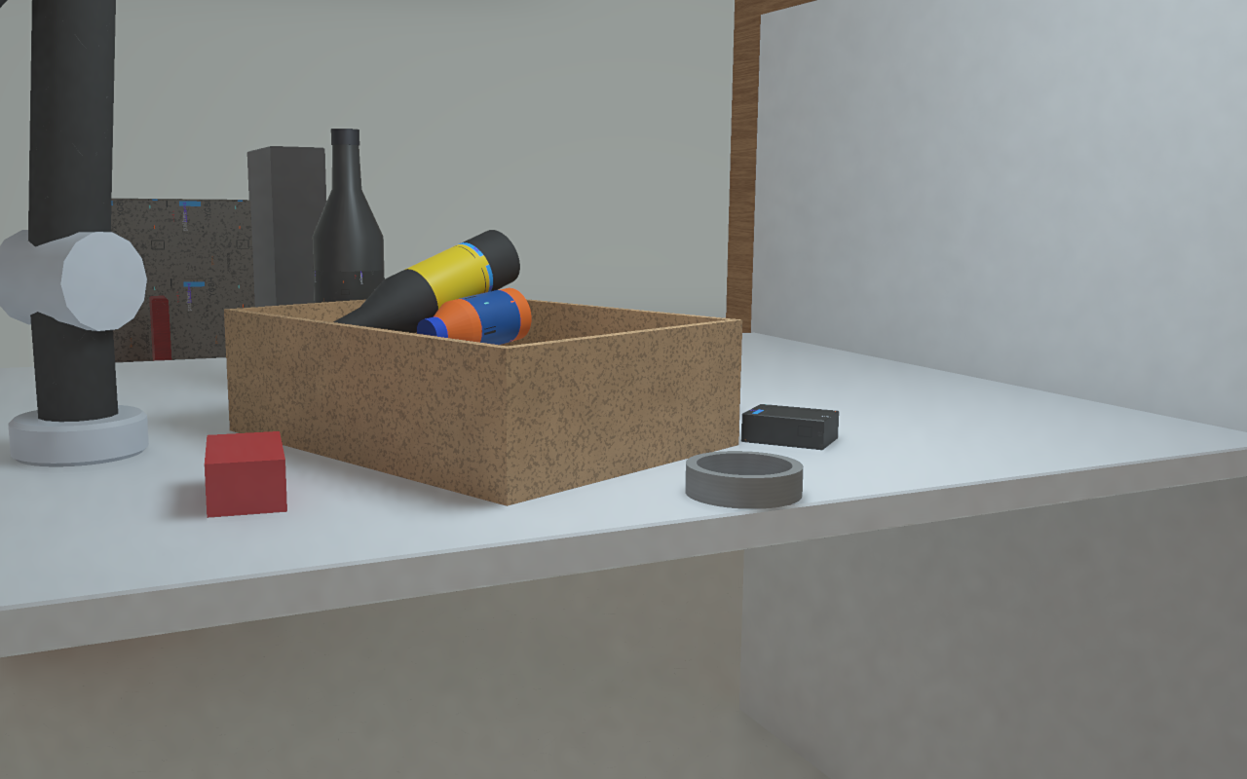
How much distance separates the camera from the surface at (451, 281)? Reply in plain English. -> It's about 110.3 cm away.
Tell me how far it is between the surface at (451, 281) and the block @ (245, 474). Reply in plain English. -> About 35.3 cm, straight-line.
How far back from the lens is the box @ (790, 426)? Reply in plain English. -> The camera is 106.1 cm from the box @ (790, 426).
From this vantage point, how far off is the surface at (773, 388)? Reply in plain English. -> Approximately 140.2 cm.
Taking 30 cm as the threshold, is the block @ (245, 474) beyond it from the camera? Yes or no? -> Yes.
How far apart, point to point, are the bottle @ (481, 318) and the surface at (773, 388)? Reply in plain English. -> Straight line: 46.2 cm.
